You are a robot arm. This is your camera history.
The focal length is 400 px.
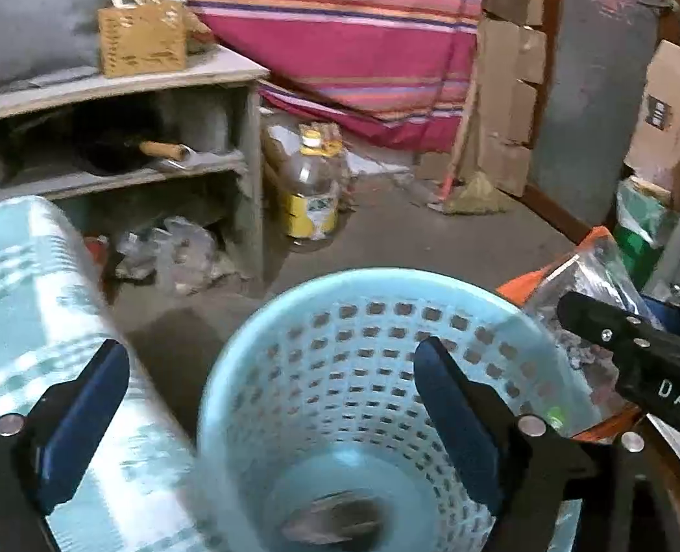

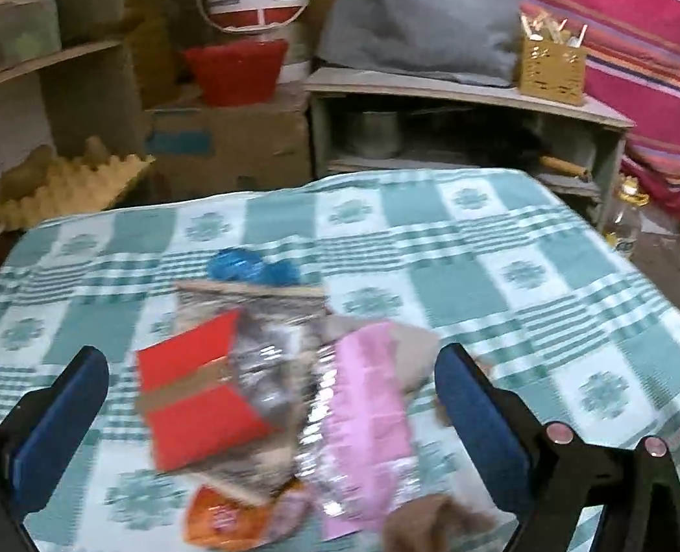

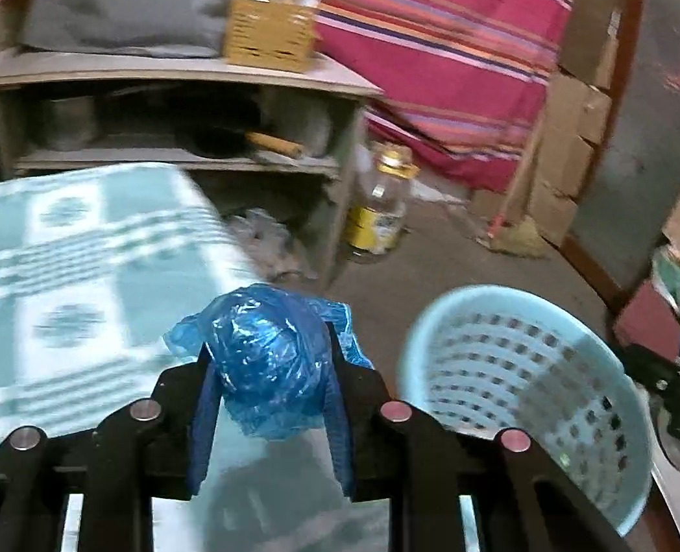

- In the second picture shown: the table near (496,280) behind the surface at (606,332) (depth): 6.2 centimetres
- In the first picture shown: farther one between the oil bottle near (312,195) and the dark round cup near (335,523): the oil bottle
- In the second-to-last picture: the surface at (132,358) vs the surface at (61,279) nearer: the surface at (132,358)
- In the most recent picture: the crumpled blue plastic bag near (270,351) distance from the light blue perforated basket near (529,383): 37.1 centimetres
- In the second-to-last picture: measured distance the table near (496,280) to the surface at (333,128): 68.2 centimetres
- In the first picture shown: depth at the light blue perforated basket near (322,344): 30.4 centimetres
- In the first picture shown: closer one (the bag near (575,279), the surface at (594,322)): the surface at (594,322)
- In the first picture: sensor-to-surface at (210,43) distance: 77.0 centimetres
